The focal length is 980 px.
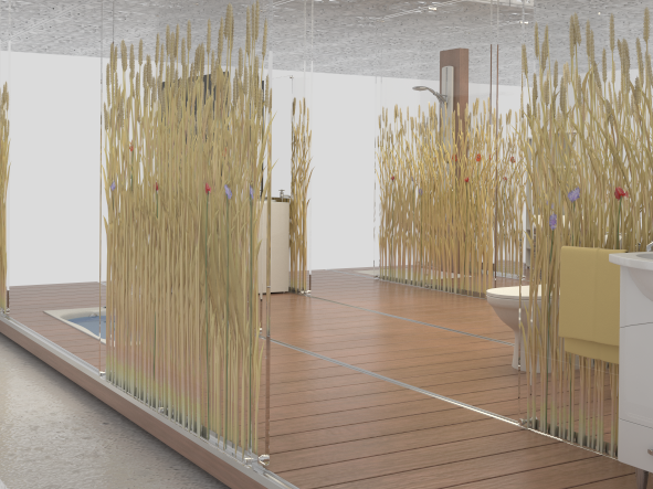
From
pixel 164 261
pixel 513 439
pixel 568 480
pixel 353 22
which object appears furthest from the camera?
pixel 353 22

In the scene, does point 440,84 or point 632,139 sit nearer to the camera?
point 632,139

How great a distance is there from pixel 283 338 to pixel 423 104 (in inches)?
134

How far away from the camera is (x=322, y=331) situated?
6.67 meters

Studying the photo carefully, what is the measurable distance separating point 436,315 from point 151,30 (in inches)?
148

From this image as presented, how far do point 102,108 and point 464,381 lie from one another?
7.70 feet

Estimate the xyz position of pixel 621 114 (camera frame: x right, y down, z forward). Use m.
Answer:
(1.11, -0.49, 3.63)

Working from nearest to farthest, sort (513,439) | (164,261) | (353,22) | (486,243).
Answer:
(513,439) → (164,261) → (486,243) → (353,22)

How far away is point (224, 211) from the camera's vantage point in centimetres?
375

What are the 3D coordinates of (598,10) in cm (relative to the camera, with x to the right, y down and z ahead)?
(105, -91, 370)

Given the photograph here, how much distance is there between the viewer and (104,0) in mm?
4992

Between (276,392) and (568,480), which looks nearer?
(568,480)

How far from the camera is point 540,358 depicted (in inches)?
160

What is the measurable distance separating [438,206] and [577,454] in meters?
5.16

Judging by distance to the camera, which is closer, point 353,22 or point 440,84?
point 440,84

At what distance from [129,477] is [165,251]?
0.95 metres

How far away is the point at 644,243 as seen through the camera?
3.56m

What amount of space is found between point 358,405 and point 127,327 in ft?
3.83

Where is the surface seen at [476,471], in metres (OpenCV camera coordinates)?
(0.55, 0.83, 3.61)

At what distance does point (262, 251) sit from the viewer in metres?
3.64

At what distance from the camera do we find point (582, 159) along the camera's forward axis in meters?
3.81

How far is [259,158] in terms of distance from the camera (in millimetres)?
3591

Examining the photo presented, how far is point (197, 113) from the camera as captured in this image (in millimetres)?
3961
